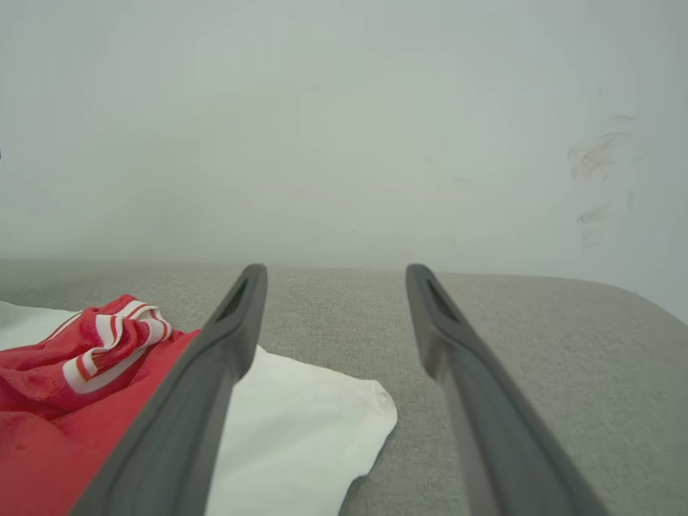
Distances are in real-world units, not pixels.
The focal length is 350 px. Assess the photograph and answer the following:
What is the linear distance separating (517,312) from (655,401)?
0.120 m

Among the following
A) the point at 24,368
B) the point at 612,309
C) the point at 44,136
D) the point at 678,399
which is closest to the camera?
the point at 24,368

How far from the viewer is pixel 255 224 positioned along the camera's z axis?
57.6 cm

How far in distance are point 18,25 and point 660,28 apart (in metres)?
0.881

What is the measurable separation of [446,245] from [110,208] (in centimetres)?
57.3

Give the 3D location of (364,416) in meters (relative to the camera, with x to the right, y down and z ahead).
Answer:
(0.012, 0.097, 0.214)

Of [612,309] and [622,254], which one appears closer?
[612,309]

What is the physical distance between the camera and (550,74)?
463 mm

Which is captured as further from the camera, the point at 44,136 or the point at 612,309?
the point at 44,136

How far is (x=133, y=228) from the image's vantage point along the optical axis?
59.0 centimetres

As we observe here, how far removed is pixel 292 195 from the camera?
1.811ft

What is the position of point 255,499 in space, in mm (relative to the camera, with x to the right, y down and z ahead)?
(-45, 124, 174)

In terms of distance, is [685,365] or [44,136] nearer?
[685,365]

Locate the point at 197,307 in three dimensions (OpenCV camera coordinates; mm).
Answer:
(-136, 46, 319)

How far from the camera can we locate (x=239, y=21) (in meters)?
0.451

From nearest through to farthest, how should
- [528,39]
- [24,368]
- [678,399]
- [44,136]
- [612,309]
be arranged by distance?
[24,368]
[678,399]
[612,309]
[528,39]
[44,136]

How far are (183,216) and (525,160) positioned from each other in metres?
0.545

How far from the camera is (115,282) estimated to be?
36.7 centimetres

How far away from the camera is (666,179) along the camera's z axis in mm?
513

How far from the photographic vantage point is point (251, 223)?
576 mm

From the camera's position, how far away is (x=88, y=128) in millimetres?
519

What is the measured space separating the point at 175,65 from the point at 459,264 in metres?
0.528

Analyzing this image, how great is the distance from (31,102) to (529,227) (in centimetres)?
80.8
